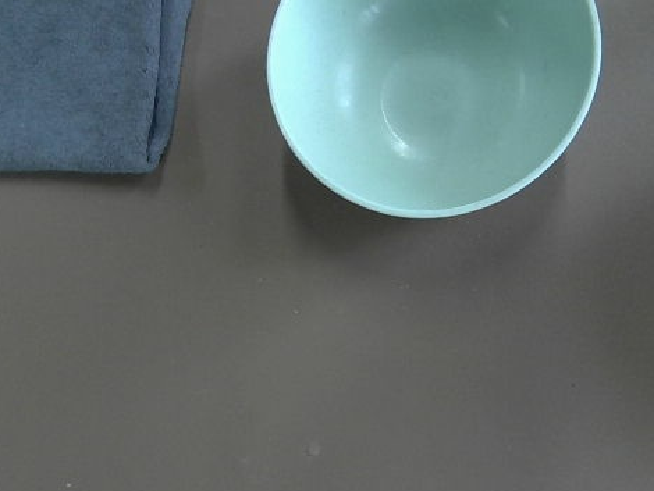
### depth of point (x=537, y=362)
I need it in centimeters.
28.9cm

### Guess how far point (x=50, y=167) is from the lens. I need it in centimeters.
34.8cm

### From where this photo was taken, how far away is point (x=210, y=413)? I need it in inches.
12.7in

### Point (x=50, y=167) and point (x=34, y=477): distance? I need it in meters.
0.161m

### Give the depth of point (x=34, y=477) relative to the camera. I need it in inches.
13.5in

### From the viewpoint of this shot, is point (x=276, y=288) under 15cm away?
no

